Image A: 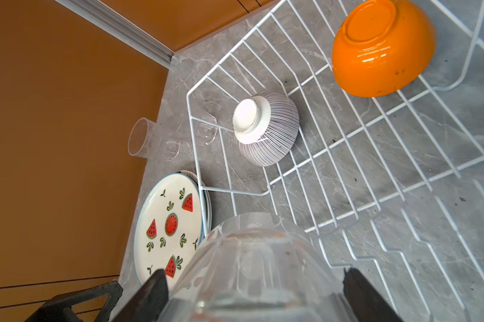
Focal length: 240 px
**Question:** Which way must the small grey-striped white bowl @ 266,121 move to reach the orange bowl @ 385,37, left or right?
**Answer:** right

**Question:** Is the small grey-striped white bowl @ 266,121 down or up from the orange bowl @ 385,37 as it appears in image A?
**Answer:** down

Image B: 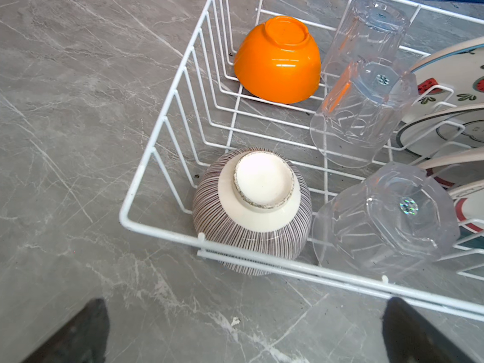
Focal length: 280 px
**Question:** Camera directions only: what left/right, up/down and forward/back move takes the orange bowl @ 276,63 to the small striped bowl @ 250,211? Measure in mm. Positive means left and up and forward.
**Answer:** (31, -138, -111)

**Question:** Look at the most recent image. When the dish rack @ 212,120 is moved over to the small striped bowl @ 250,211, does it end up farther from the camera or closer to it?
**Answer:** closer

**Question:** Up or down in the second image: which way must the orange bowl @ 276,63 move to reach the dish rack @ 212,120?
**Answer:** down

